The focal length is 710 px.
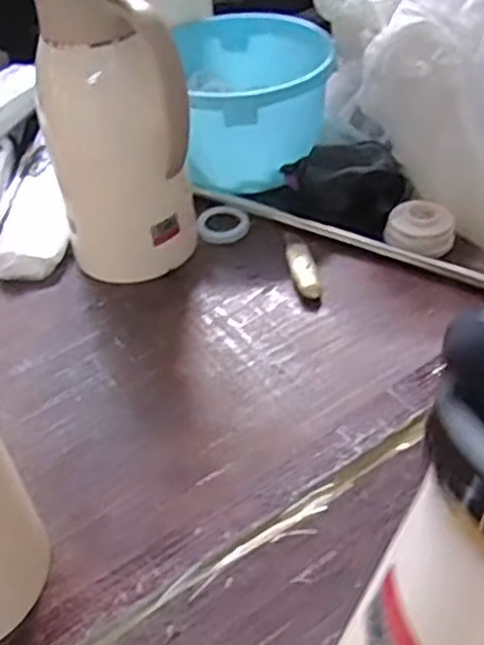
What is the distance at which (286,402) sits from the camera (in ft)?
1.943

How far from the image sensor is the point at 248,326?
659 mm

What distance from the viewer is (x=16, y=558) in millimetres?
452

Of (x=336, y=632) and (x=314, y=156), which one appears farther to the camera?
(x=314, y=156)

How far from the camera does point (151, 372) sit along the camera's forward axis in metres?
0.630

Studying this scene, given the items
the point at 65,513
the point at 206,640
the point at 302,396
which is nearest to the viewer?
the point at 206,640

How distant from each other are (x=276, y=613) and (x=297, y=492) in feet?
0.312

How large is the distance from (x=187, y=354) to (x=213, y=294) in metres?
0.080

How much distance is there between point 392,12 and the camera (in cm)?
73.2

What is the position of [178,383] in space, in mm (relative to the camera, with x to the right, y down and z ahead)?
(-56, 53, 619)

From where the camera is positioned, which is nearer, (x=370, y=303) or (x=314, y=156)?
(x=370, y=303)

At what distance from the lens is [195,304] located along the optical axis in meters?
0.688

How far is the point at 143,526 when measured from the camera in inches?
20.30

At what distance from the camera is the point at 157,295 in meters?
0.706

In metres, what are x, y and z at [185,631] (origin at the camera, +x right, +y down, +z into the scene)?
(-0.037, 0.202, 0.457)

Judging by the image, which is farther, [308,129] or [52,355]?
[308,129]

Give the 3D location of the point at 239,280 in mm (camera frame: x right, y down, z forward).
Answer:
(-3, -42, 716)

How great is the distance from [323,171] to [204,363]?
0.883ft

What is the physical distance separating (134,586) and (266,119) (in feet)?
1.596

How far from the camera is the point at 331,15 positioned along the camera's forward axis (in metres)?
0.804

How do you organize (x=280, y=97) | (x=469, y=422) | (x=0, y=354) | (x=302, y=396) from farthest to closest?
(x=280, y=97)
(x=0, y=354)
(x=302, y=396)
(x=469, y=422)

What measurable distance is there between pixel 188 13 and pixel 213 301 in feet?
1.413

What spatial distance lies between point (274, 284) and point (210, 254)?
3.37 inches
